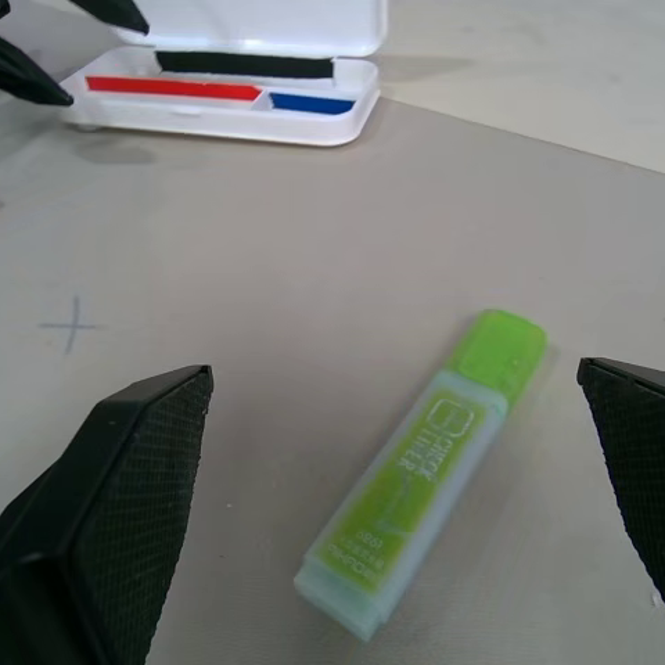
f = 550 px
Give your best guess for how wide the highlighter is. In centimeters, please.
Approximately 2.5 cm.
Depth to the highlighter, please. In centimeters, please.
15.4 cm, roughly.
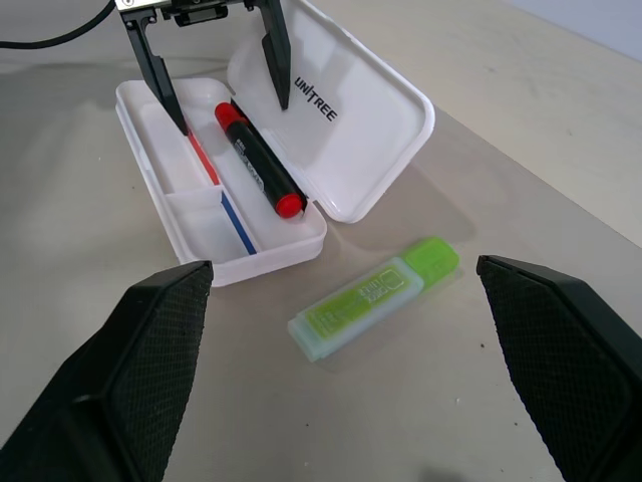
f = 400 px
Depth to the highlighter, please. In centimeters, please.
21.0 cm, roughly.
